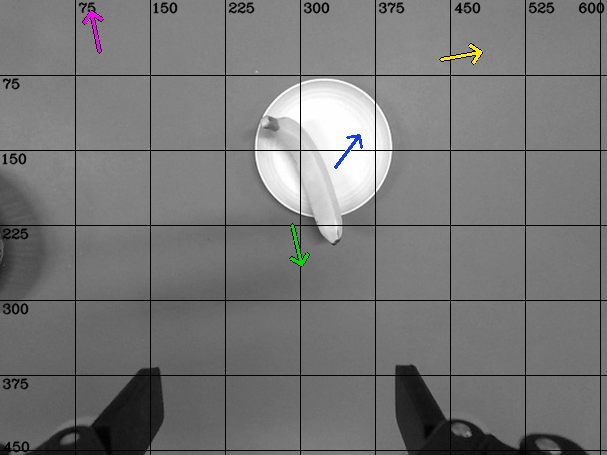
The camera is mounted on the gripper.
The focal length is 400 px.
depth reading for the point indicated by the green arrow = 626 mm
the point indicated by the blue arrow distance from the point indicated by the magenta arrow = 423 mm
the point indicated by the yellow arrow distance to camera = 563 mm
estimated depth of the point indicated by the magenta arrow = 564 mm
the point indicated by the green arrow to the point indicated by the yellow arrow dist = 407 mm
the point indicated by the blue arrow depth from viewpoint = 579 mm
